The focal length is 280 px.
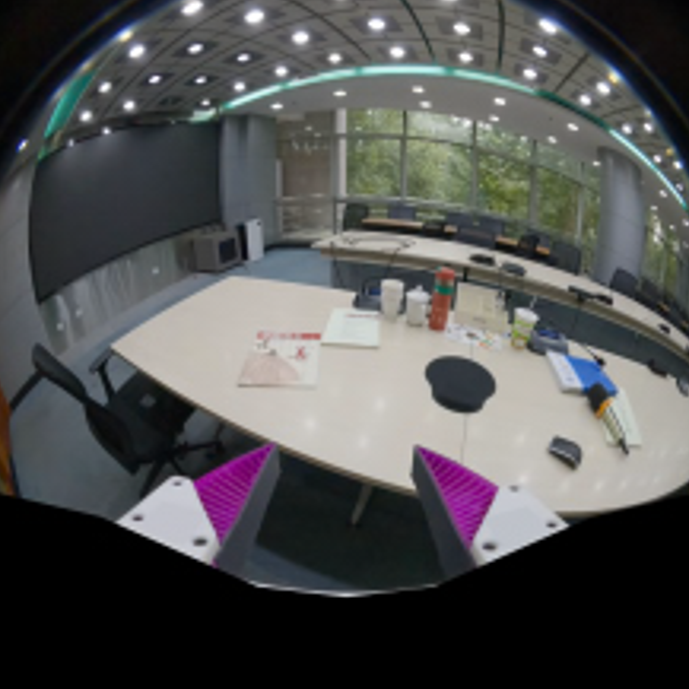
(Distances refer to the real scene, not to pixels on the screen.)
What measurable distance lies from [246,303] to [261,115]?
4964mm

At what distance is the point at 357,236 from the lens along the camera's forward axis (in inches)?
100.79

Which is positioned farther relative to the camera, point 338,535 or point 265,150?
point 265,150

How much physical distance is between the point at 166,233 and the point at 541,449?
464.0cm

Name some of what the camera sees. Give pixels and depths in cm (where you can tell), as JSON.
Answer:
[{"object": "pink booklet", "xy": [284, 360], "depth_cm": 80.4}, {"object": "large beige table", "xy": [341, 404], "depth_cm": 65.2}, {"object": "black chair", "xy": [87, 404]}, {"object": "small dark mouse", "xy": [566, 452], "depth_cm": 44.0}, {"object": "white book", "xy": [354, 328], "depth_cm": 95.8}]

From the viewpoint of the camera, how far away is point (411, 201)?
15.638ft

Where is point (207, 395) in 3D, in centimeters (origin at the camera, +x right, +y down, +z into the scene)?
(-36.4, 13.5, 67.0)

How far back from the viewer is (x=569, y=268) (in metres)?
2.45

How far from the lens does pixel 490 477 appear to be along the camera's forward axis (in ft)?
1.49

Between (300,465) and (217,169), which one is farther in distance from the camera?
(217,169)

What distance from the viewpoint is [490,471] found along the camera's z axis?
466 mm

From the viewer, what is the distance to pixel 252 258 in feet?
14.90

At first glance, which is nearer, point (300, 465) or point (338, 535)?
point (338, 535)

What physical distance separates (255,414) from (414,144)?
218.20 inches

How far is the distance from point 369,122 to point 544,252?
13.114ft

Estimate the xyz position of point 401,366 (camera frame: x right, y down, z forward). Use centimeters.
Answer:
(16.4, 6.3, 78.4)

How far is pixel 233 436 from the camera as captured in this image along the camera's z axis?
147.5 centimetres

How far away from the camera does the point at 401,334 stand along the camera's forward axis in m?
0.94
